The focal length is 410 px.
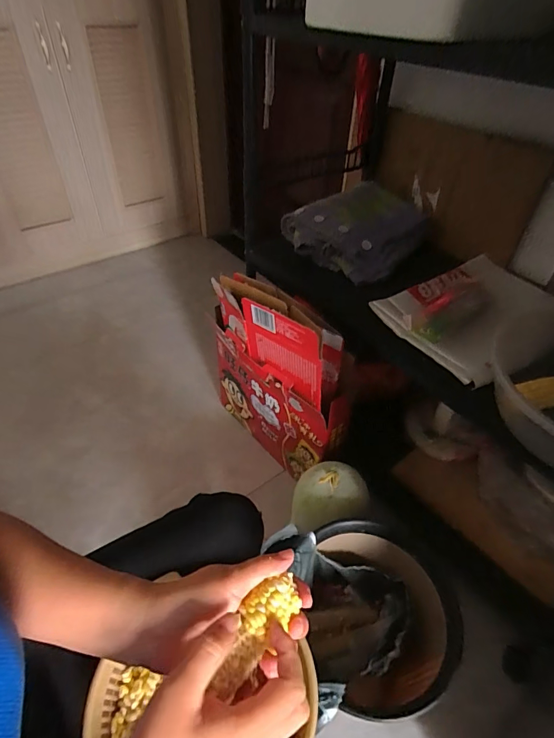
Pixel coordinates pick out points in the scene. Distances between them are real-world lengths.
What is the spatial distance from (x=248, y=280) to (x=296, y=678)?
0.717m

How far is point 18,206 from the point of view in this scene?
1.470 metres

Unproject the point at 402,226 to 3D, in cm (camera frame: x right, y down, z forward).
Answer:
(29.2, -33.2, 95.0)

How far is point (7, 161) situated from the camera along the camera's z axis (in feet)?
4.491

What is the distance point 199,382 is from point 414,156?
2.964 feet

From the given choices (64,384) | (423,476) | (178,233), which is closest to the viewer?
(423,476)

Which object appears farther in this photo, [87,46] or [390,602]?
[87,46]

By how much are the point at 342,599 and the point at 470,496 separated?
14.60 inches

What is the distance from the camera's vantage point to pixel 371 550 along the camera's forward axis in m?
0.701

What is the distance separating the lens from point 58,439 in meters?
1.141

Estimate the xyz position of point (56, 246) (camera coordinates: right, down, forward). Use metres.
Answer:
(-0.891, -0.494, 1.648)

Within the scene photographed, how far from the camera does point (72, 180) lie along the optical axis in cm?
157.3

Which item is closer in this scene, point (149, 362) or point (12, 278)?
point (149, 362)

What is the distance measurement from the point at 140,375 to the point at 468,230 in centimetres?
104.0

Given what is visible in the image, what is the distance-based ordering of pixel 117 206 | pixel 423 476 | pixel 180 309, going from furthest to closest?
pixel 117 206 > pixel 180 309 > pixel 423 476

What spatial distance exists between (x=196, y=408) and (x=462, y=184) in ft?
2.946

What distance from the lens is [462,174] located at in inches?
35.91

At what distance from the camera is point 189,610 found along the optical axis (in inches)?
11.13

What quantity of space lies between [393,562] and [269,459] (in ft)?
1.550

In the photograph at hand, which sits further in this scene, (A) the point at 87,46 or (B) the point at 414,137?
(A) the point at 87,46

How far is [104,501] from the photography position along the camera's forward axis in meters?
0.988

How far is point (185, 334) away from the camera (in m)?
1.446

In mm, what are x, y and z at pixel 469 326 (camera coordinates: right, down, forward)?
(341, -75, 721)
